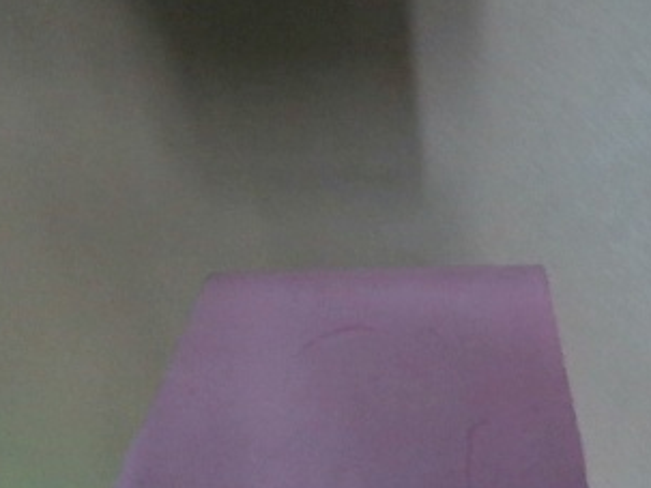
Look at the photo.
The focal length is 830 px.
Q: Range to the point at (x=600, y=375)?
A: Roughly 0.278 m from the viewpoint.
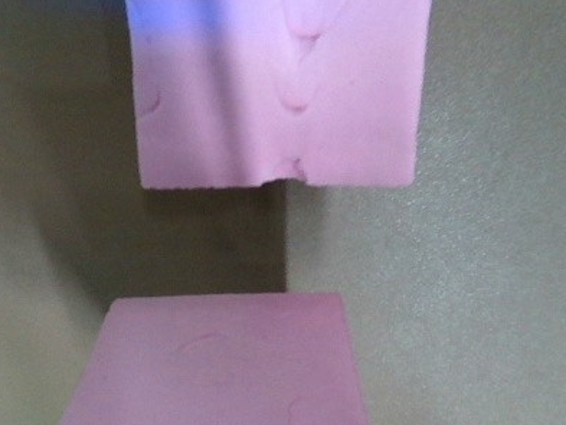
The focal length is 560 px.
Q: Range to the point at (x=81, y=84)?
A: Roughly 0.172 m from the viewpoint.
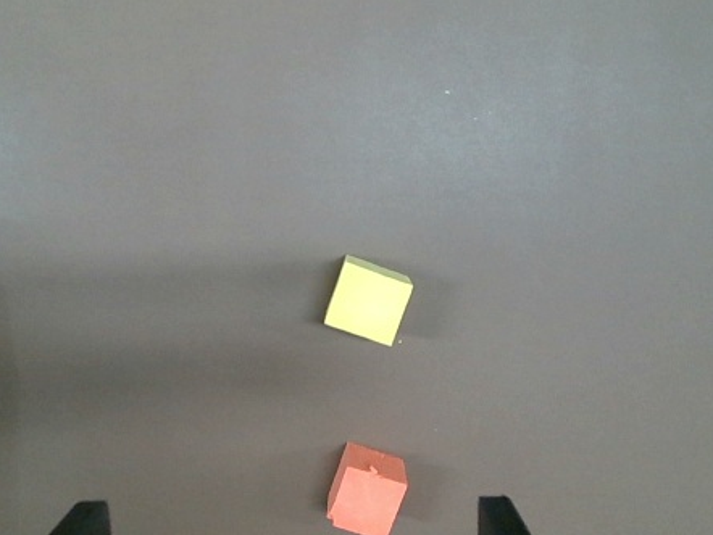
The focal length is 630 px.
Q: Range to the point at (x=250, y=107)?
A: Roughly 0.578 m from the viewpoint.
